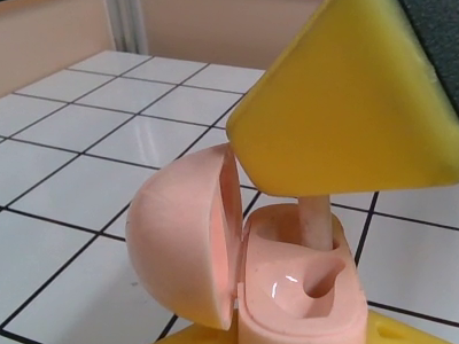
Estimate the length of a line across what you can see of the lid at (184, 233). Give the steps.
Actual span ≈ 2.6 cm
Opposite edges: (184, 157), (184, 317)
Span in pixels = 317 − 157 = 160 px
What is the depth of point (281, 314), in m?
0.066
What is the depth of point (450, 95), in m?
0.062
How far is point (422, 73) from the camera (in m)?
0.061
